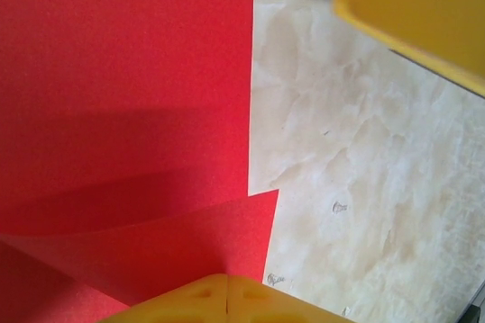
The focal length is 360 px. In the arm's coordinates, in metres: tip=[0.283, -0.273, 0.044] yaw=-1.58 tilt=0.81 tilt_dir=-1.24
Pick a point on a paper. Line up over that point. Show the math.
Paper: at (97, 79)
Where the gripper would land: (193, 271)
Gap right in the picture ~ -0.018 m
Gap up in the picture ~ 0.055 m
Picture right, in the arm's axes = (cos(yaw), sin(yaw)) = (cos(-1.58), sin(-1.58)) = (-0.009, -1.000)
Picture up, in the arm's axes = (-sin(yaw), cos(yaw)) = (1.000, -0.009)
Move = gap right * picture right + gap up * picture up = -0.018 * (-0.009, -1.000) + 0.055 * (1.000, -0.009) = (0.055, 0.018) m
New position = tip + move = (0.283, -0.273) + (0.055, 0.018) = (0.338, -0.255) m
Length of the move = sqrt(0.055**2 + 0.018**2) = 0.058 m
Lined up before moving (within 0.02 m)? 0.058 >= 0.02, so no
